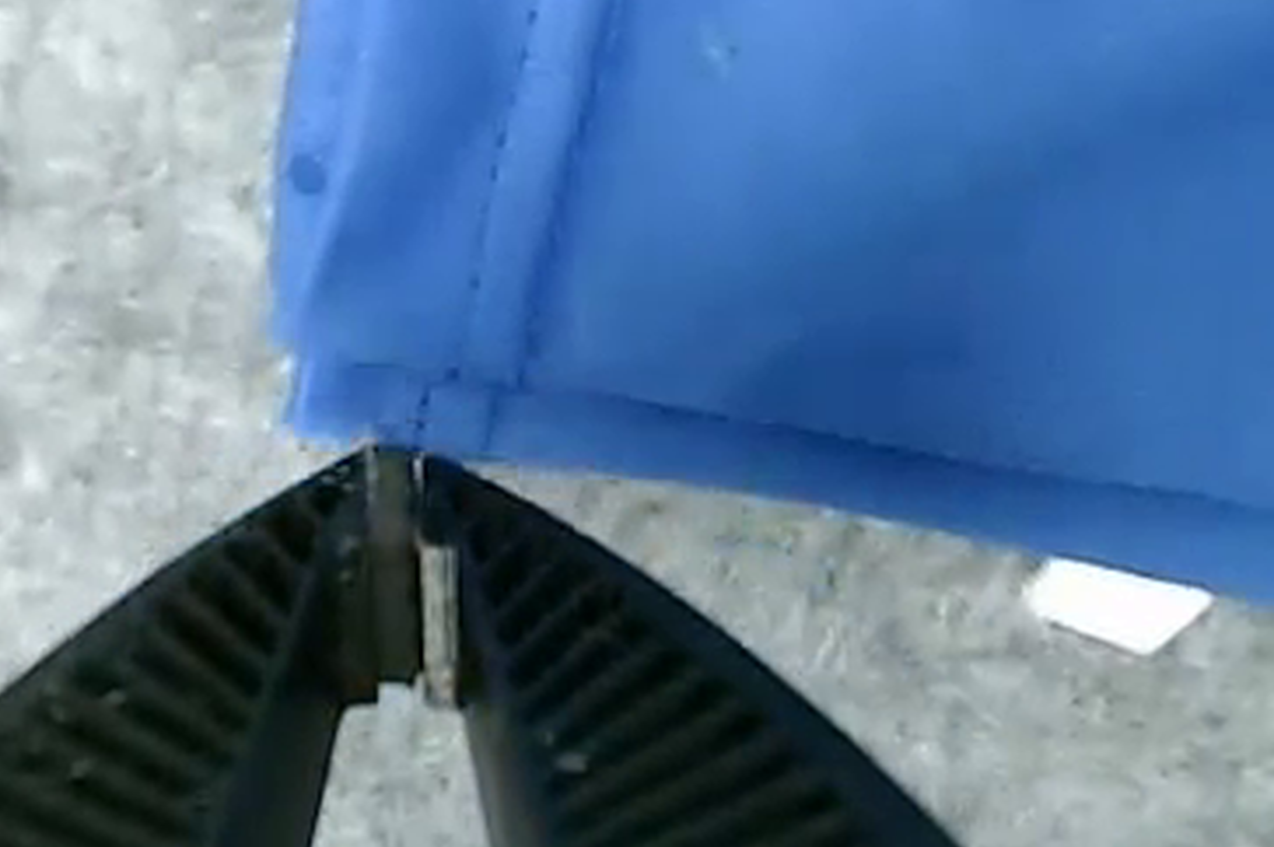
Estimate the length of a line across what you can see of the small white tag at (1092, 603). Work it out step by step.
Actual size ≈ 1.6 cm
Edge pixels: (1026, 589), (1186, 625)
Size in the image = √((1186 - 1026)² + (625 - 589)²) = 164 px
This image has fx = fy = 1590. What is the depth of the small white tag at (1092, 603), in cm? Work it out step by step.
Depth = focal length · actual size / size in the image = 1590 · 1.6 / 164 = 15.5 cm
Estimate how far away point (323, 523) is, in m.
0.120
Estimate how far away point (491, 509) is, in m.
0.122
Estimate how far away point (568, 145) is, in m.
0.118
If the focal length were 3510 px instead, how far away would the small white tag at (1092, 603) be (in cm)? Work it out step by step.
Depth = focal length · actual size / size in the image = 3510 · 1.6 / 164 = 34.2 cm
